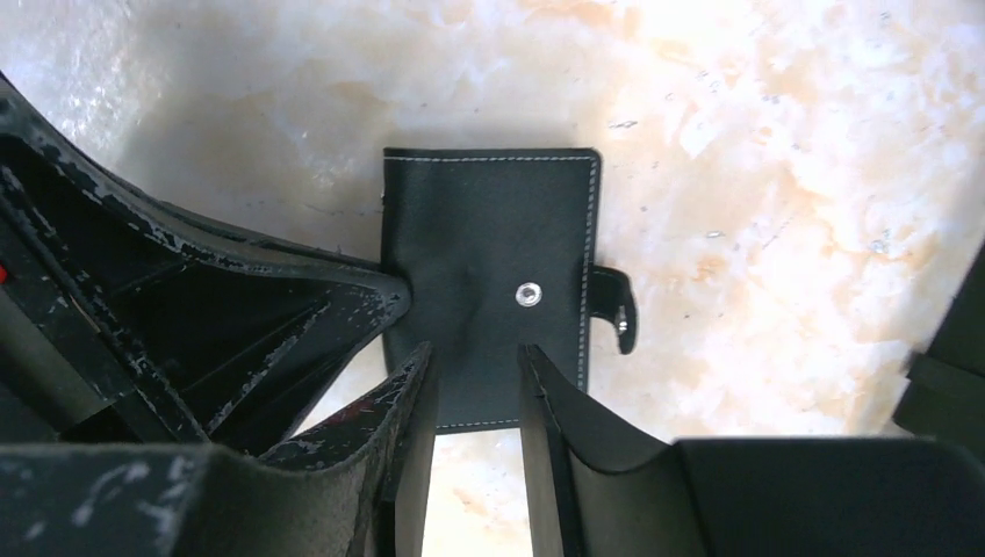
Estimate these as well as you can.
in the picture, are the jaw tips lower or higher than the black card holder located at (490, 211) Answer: lower
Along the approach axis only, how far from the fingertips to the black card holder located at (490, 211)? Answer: about 0.053m
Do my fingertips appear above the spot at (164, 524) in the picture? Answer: yes
